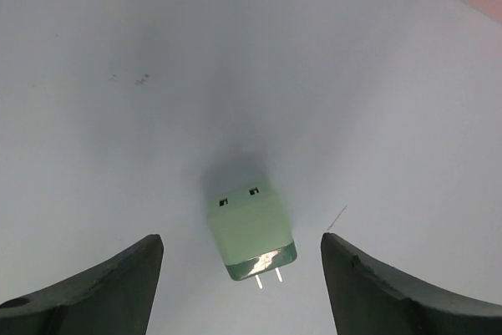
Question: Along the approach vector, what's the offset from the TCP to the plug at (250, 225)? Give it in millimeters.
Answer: 24 millimeters ahead.

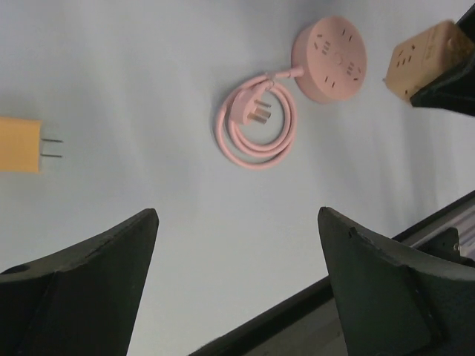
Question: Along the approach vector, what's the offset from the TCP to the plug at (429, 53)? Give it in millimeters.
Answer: 173 millimeters ahead.

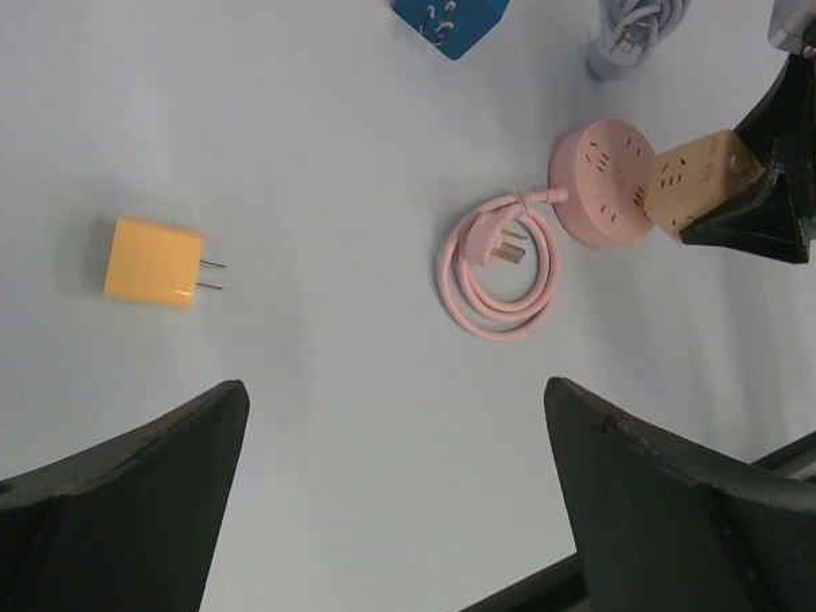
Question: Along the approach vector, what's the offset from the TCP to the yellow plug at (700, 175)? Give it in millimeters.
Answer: 234 millimeters ahead.

